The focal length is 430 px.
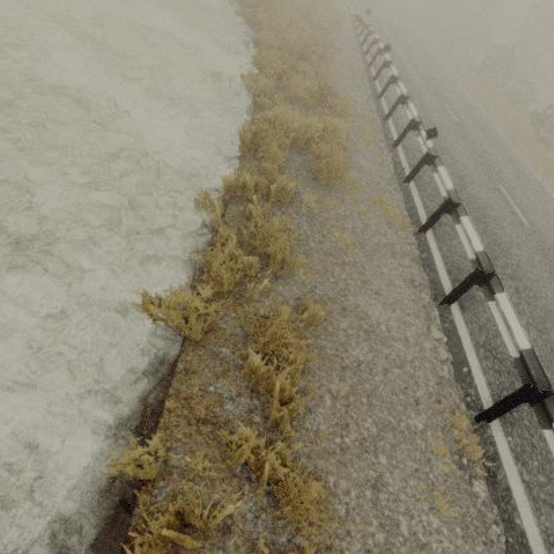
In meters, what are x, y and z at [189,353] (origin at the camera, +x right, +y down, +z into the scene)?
(-0.90, 0.77, 4.42)

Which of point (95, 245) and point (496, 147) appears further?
point (496, 147)

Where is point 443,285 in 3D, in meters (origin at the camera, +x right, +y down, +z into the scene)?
(2.74, 0.12, 7.29)

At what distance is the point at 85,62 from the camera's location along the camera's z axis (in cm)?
832

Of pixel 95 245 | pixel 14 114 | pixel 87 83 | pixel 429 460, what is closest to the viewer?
pixel 429 460

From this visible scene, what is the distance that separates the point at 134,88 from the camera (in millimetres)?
8417

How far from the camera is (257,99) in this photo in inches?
382

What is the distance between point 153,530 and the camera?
9.77ft

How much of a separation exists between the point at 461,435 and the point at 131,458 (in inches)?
145

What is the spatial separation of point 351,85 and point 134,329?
12.9 meters

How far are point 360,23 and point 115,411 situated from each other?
2556cm

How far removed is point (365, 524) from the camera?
3.91m

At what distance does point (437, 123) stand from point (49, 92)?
41.6 ft

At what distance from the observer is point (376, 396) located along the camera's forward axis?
503 centimetres

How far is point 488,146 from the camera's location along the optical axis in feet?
53.7

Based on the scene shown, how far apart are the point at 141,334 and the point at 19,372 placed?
1.16 m

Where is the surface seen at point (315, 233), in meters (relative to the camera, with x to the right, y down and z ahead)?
(0.59, -0.71, 6.85)

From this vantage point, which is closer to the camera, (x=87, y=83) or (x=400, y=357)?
(x=400, y=357)

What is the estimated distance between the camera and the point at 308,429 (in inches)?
169

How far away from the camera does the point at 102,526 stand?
321 cm

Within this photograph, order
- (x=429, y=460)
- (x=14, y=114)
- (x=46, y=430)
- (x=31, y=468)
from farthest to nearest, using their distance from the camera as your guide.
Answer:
(x=14, y=114) > (x=429, y=460) > (x=46, y=430) > (x=31, y=468)

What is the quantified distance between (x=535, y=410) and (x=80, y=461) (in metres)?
4.77

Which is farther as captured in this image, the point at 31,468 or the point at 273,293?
the point at 273,293
